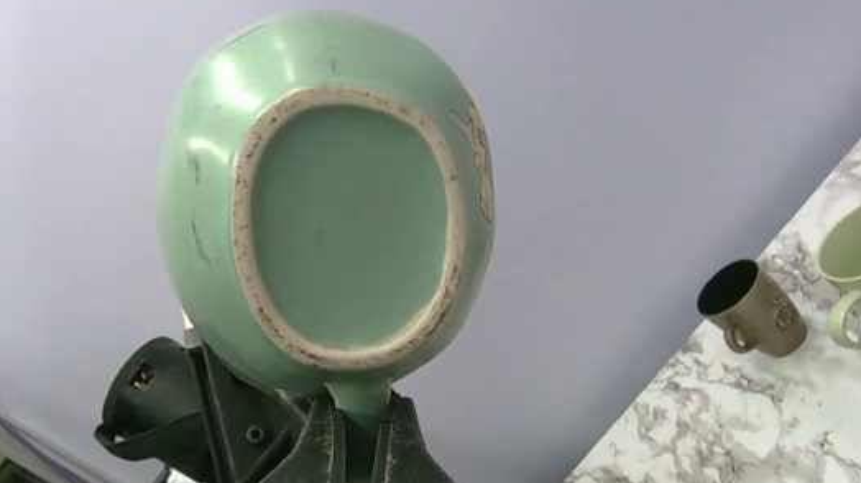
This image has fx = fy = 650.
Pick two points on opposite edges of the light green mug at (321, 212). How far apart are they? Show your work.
True size ≈ 7.6 cm
Edges: (256, 383), (391, 29)
Size in the image = √((391 − 256)² + (383 − 29)²) = 379 px
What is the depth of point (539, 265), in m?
0.763
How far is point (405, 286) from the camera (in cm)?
11.7
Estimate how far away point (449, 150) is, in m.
0.111
